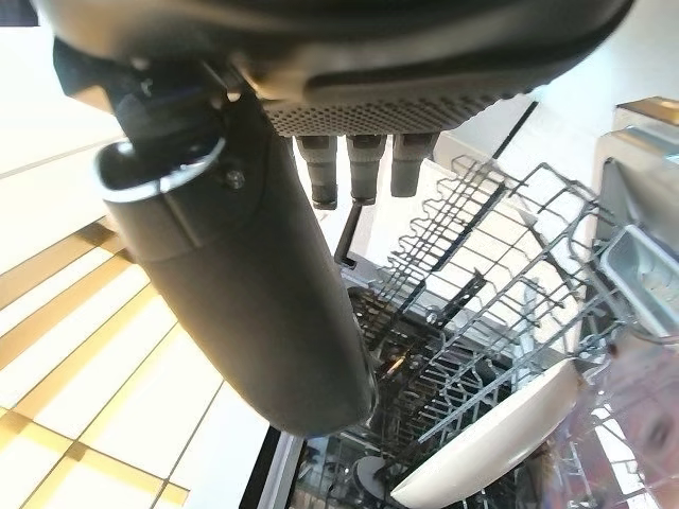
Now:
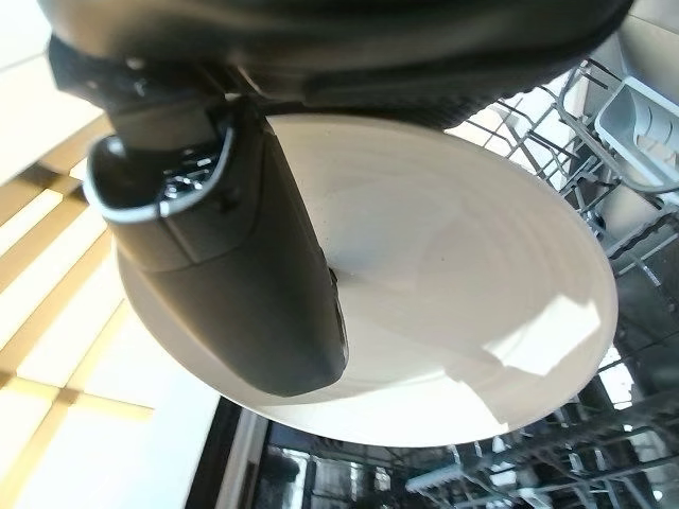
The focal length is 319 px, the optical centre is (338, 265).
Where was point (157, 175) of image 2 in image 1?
on the gripper
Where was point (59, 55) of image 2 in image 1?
on the gripper
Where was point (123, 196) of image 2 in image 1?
on the gripper
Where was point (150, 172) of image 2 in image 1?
on the gripper
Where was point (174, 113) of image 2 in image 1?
on the gripper
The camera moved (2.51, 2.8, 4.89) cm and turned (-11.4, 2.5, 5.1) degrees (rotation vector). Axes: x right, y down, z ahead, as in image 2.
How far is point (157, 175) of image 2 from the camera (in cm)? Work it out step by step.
Match in image 1: it moves with the camera, so can't triangulate
Depth by eye ≈ 5.0 cm
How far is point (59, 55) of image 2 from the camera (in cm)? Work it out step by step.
Match in image 1: it moves with the camera, so can't triangulate
Depth by eye ≈ 4.4 cm
